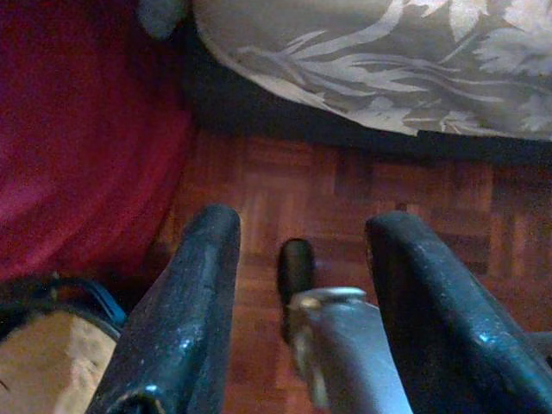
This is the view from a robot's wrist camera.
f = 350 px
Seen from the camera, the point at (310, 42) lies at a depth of 335 mm.
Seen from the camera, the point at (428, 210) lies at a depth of 693 mm.
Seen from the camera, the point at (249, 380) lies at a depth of 650 mm.
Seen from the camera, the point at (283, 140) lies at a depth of 681 mm.
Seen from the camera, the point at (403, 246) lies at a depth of 78 mm.
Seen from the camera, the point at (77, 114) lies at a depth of 343 mm.
